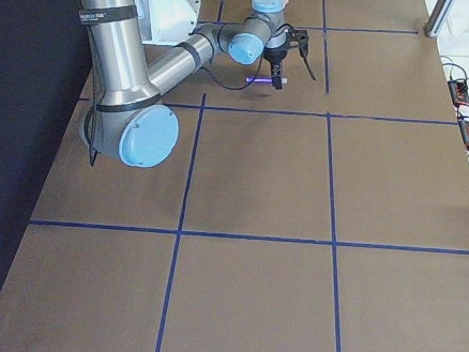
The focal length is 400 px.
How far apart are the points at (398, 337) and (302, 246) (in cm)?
28.7
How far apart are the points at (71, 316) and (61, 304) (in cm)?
4.0
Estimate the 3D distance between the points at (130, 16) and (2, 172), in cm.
70.0
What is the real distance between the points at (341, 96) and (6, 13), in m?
0.971
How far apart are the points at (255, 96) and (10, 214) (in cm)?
79.5
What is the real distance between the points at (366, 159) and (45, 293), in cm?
89.9
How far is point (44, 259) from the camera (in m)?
0.983
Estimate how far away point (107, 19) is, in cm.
63.6
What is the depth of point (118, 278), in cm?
95.7
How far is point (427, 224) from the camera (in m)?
1.037
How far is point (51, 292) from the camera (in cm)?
94.1
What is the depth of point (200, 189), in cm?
109.1
